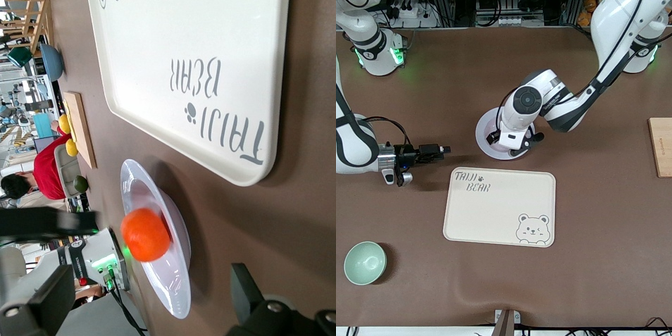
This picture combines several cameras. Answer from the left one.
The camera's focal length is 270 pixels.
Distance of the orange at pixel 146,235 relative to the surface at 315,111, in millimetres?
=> 261 millimetres
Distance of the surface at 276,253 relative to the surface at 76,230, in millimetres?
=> 184 millimetres
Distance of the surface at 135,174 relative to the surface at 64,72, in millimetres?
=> 819 millimetres
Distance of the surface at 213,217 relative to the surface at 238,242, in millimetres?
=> 39 millimetres
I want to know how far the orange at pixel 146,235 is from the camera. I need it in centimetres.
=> 34.9 centimetres
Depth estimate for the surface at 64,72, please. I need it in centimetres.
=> 101.5 centimetres
